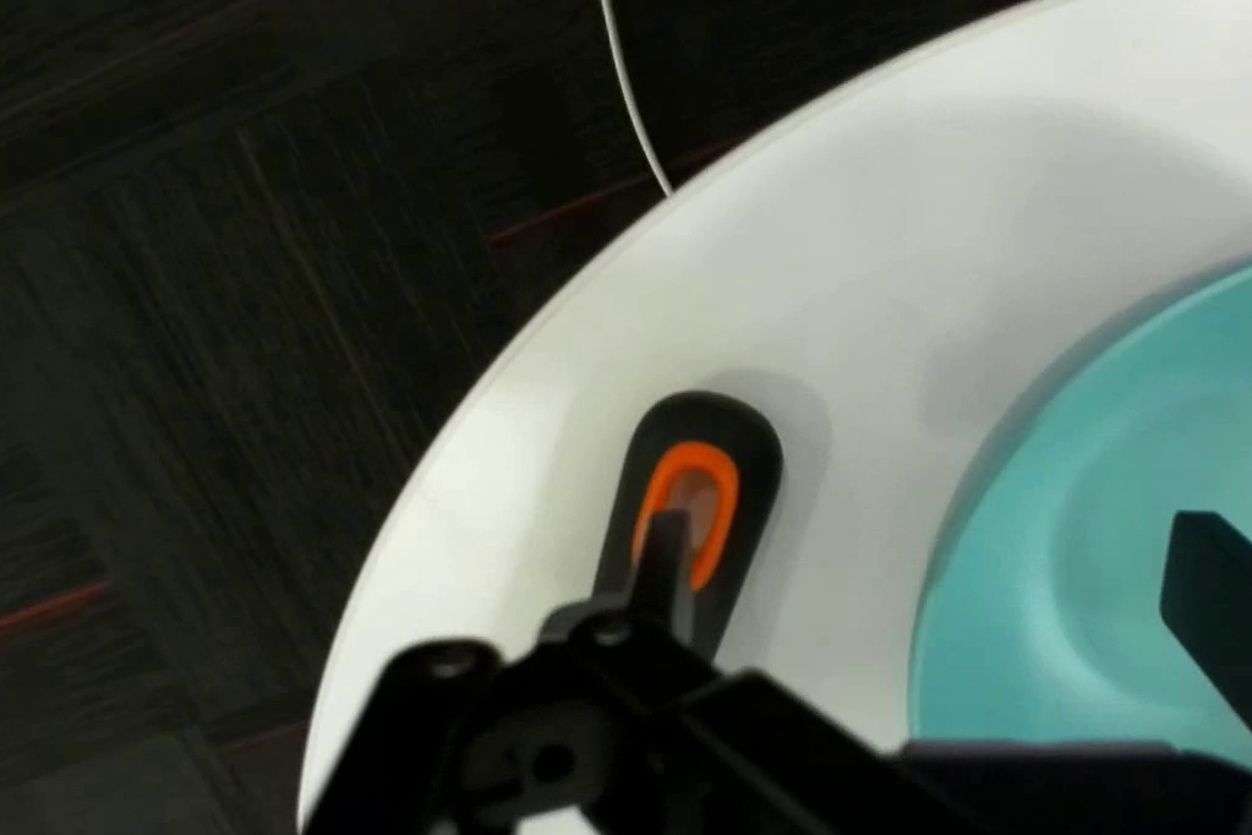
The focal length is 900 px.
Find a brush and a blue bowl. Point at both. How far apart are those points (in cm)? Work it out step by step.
Brush: pixel (750, 514), depth: about 21.2 cm
Blue bowl: pixel (1214, 441), depth: about 22.9 cm
Gap in the image plane: about 11.9 cm
Depth gap = 22.9 - 21.2 = 1.7 cm
Distance = sqrt(gap in the image plane^2 + depth gap^2) = sqrt(11.9^2 + 1.7^2) = 12.0 cm
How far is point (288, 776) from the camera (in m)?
1.15
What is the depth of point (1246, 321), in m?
0.21
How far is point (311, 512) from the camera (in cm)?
104.0
